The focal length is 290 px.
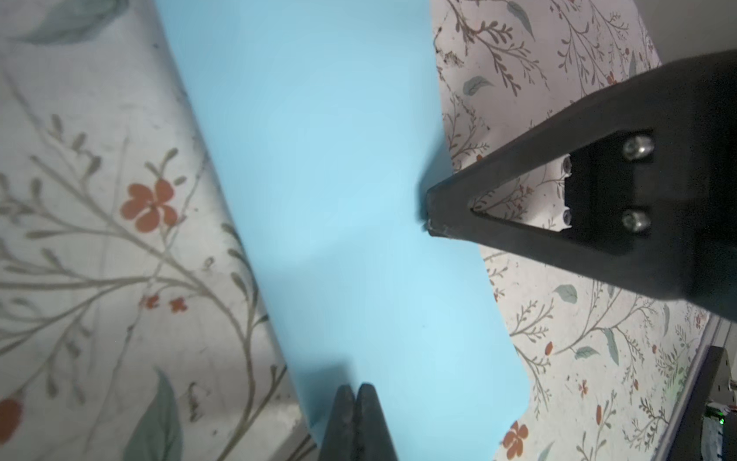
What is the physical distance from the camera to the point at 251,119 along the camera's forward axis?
84 mm

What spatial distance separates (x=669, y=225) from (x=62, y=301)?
0.162 m

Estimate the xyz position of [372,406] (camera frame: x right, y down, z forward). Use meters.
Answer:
(0.001, 0.045, 0.080)

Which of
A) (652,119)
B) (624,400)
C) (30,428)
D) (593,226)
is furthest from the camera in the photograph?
(624,400)

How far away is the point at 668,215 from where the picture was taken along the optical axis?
9.1 cm

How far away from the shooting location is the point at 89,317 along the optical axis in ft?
0.215

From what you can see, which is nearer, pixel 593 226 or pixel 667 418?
pixel 593 226

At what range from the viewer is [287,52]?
0.088m

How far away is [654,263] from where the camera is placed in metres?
0.094

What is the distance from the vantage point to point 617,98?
3.48 inches

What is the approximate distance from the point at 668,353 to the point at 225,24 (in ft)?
1.245

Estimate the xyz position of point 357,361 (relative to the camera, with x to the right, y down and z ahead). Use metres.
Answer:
(-0.004, 0.042, 0.100)

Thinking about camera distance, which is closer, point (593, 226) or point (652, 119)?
point (652, 119)

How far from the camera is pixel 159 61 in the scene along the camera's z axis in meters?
0.076

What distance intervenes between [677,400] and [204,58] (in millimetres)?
408

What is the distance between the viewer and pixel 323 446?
0.068 m

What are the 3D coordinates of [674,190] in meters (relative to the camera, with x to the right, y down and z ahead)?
(0.088, -0.011, 0.089)

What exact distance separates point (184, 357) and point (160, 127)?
0.188 feet

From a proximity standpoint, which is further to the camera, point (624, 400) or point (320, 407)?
point (624, 400)

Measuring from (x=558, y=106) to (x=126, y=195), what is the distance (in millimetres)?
225

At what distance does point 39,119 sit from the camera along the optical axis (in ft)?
0.208

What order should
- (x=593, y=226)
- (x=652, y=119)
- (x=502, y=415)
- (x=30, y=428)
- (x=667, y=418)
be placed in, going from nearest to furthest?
(x=30, y=428)
(x=652, y=119)
(x=593, y=226)
(x=502, y=415)
(x=667, y=418)
